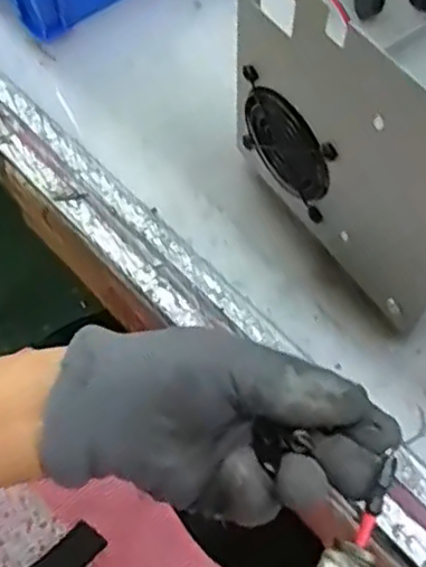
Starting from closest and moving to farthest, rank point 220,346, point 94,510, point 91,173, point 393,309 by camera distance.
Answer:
point 220,346, point 393,309, point 91,173, point 94,510

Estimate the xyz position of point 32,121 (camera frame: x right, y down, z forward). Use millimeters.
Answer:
(-121, -109, 476)

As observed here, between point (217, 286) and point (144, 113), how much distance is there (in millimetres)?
145

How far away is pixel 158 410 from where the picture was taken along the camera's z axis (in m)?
0.306

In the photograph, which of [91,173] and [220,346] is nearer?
[220,346]

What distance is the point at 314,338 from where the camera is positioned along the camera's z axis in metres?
0.409

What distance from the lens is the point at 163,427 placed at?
308 mm

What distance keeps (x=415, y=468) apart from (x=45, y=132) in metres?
0.304

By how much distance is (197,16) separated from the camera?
0.522 m

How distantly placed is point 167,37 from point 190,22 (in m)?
0.021

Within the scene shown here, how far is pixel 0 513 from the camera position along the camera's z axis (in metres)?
0.478

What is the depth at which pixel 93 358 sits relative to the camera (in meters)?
0.307

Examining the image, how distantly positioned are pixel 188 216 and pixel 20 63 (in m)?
0.174

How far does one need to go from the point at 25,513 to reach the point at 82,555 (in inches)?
1.78

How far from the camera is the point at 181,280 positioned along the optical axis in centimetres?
42.2

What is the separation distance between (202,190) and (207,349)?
6.44 inches

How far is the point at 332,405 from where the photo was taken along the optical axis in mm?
315

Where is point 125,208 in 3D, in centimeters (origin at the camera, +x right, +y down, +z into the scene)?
(-5.4, -4.7, 44.4)

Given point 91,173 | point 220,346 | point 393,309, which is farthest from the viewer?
point 91,173

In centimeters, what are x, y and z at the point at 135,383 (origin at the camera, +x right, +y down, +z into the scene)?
(-3.2, 4.0, 30.4)

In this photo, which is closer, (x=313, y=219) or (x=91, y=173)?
(x=313, y=219)

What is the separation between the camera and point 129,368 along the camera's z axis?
30.5 cm
